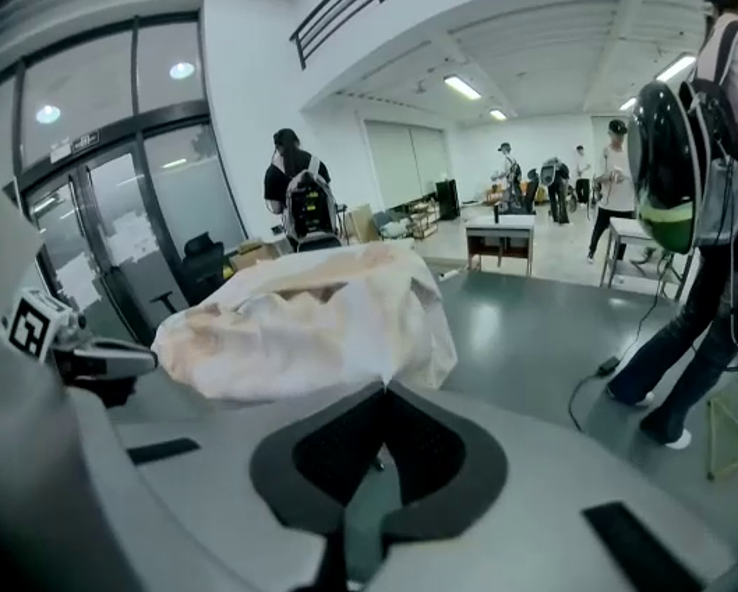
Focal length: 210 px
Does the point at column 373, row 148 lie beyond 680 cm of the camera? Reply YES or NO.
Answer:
NO
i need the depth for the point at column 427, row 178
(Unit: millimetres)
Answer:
The depth is 4754 mm.
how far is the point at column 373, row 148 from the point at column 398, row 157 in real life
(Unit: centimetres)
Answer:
Close to 75.7 cm.
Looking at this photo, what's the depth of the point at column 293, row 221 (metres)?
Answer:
1.372 m.
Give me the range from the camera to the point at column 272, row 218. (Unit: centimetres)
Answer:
251.2 cm from the camera.
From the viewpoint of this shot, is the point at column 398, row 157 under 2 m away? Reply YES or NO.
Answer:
NO
